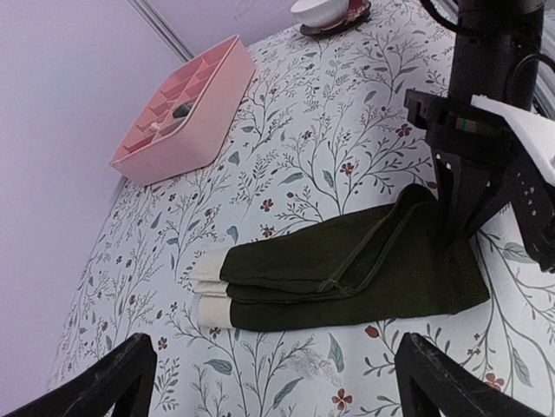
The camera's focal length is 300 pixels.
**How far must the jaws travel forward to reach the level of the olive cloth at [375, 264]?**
approx. 4.4 inches

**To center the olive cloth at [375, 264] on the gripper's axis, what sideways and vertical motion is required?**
right: 3.0 inches, down: 1.8 inches

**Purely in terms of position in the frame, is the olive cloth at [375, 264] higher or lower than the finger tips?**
higher

